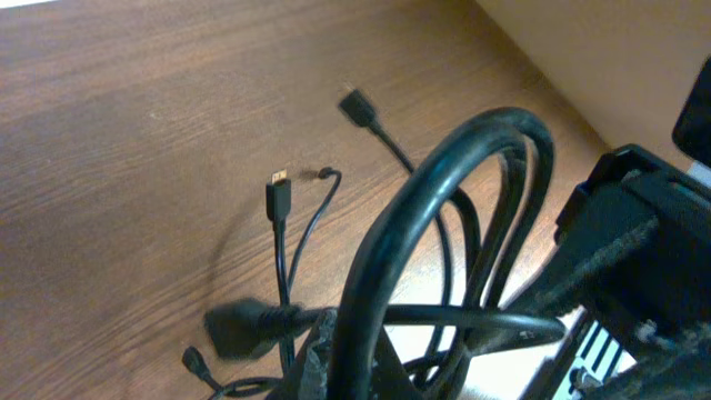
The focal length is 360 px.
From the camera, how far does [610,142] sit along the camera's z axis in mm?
739

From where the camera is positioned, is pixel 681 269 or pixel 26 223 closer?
pixel 681 269

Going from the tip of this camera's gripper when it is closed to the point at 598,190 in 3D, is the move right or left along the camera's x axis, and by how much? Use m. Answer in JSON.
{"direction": "right", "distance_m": 0.093}

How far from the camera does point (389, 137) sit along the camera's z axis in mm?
533

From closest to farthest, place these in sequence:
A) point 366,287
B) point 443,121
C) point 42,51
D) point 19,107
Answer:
point 366,287
point 19,107
point 42,51
point 443,121

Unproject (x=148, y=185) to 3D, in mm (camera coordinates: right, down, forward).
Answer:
(-225, -17, 387)

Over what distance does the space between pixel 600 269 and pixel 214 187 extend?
0.376 metres

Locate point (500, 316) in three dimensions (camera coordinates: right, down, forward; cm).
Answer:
(4.9, 4.0, 12.3)

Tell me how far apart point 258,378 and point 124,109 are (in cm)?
33.2

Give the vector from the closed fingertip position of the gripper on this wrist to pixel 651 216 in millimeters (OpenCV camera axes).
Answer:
(105, -28, 30)

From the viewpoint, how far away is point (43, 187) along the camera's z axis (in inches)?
13.83

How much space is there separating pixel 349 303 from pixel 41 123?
464mm

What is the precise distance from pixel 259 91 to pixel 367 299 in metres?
0.475

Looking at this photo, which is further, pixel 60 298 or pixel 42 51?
pixel 42 51

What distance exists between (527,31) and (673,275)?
0.773 meters

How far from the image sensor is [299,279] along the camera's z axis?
401 mm

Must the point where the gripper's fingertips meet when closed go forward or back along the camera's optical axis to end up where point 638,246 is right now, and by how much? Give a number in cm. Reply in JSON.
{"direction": "forward", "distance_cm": 4.1}

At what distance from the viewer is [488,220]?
0.535m

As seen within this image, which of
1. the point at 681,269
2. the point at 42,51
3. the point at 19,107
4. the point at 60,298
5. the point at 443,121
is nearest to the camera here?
the point at 681,269

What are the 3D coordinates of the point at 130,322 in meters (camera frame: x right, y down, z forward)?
(-0.209, 0.113, 0.330)

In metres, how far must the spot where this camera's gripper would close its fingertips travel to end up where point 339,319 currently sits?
0.033

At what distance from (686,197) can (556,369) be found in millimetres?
428

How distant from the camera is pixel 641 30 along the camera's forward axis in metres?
0.624

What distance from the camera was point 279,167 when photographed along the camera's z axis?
1.478ft

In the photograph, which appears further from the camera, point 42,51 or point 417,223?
point 42,51

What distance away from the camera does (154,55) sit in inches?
17.94

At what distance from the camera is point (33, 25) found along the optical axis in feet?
1.364
